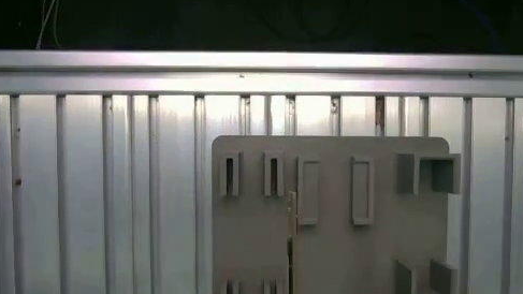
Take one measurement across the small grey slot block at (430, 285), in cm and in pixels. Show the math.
Physical size ≈ 4.9 cm
Edge pixels: (395, 285), (456, 285)
Apparent size = 456 - 395 = 61 px
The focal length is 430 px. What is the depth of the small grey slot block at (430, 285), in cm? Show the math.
Depth = focal length × physical size / apparent size = 430 × 4.9 / 61 = 34.5 cm
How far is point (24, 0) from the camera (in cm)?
115.3
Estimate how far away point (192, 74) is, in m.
0.371
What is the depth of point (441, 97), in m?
0.379
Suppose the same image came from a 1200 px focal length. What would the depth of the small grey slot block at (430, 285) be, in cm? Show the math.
Depth = focal length × physical size / apparent size = 1200 × 4.9 / 61 = 96.4 cm
